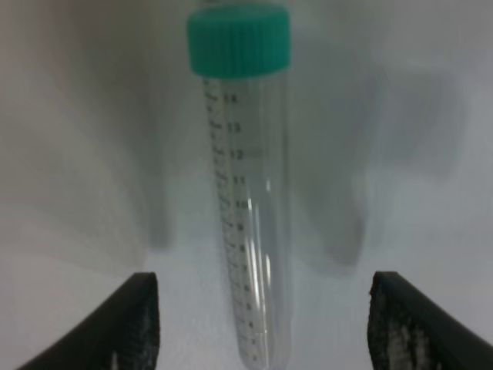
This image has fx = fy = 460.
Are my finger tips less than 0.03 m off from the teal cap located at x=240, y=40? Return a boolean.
False

